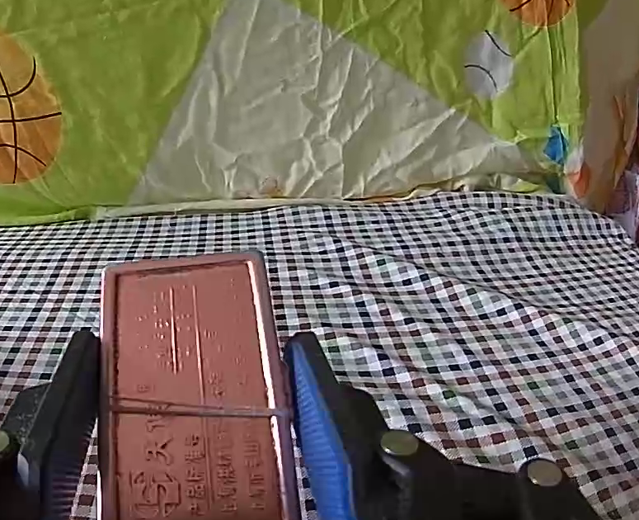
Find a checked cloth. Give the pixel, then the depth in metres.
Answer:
(472, 347), 0.303 metres

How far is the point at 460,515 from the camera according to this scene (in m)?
0.07

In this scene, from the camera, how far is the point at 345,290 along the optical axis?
1.172 ft

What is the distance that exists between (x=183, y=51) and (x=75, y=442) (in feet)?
1.23

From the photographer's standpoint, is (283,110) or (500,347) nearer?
(500,347)

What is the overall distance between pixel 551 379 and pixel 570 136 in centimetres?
33.7

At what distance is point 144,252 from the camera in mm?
390

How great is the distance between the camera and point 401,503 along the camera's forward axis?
0.07 meters

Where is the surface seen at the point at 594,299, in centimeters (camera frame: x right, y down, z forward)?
(21.6, 3.4, 35.1)

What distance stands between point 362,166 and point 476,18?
19.2 cm

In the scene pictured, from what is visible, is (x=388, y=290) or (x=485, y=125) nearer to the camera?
(x=388, y=290)

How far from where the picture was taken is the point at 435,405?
0.25 metres

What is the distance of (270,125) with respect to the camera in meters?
0.44

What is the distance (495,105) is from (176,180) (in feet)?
1.09

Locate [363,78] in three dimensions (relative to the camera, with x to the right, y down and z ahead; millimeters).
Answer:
(45, -163, 444)

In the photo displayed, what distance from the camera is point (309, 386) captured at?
102 millimetres

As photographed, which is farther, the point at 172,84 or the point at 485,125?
the point at 485,125

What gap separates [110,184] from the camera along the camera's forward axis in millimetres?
427

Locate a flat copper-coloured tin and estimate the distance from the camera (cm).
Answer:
(197, 413), 10.5 cm
